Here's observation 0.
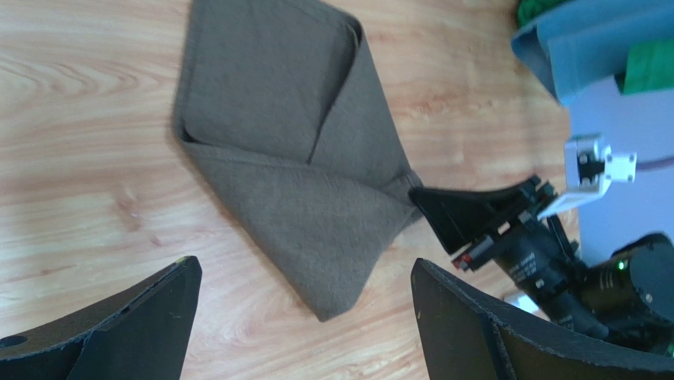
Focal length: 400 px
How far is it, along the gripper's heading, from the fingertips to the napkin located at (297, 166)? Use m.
0.204 meters

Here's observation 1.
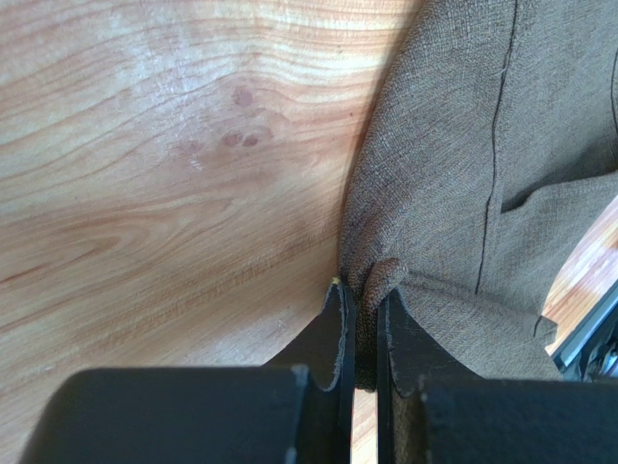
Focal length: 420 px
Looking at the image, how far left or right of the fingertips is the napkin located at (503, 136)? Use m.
right by 0.063 meters

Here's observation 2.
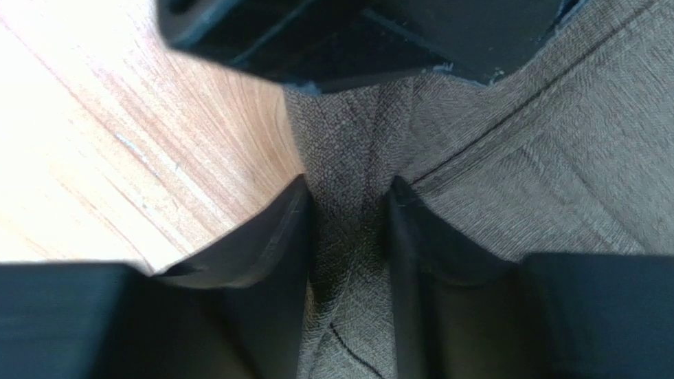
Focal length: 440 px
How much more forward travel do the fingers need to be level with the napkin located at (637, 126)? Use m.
0.021 meters

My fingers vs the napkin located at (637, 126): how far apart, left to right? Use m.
right by 0.104 meters

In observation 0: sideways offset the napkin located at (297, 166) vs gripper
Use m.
left by 0.011 meters

